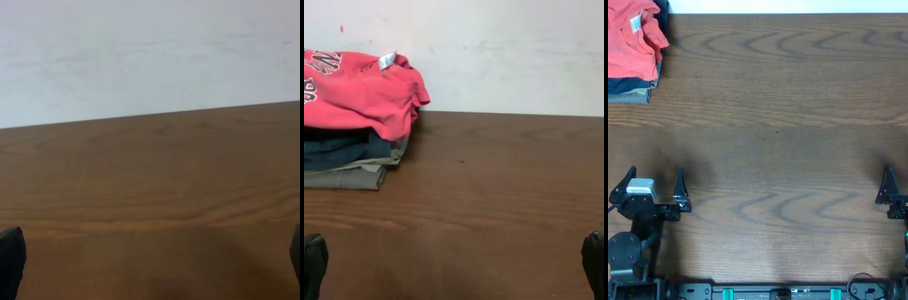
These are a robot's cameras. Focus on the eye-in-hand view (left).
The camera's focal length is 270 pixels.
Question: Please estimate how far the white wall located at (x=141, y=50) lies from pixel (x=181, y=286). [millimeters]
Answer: The 3D distance between the white wall located at (x=141, y=50) and pixel (x=181, y=286) comes to 425 millimetres.

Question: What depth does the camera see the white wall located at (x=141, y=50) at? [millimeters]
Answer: The white wall located at (x=141, y=50) is at a depth of 528 millimetres.

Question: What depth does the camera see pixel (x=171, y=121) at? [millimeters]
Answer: From the lens, pixel (x=171, y=121) is about 578 millimetres away.

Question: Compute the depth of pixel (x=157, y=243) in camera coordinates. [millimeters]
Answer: Along the camera's viewing axis, pixel (x=157, y=243) is 307 millimetres out.

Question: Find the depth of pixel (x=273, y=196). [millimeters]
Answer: From where the picture was taken, pixel (x=273, y=196) is about 349 millimetres away.

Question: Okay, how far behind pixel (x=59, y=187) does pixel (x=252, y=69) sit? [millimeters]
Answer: From the viewpoint, pixel (x=252, y=69) is farther than pixel (x=59, y=187) by approximately 138 millimetres.

